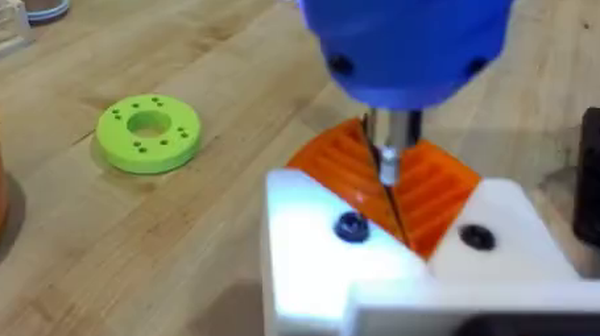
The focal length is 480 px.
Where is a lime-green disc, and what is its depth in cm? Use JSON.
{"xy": [148, 125], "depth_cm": 43.1}
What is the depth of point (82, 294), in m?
0.306
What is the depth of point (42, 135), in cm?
42.1
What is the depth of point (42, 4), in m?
0.565
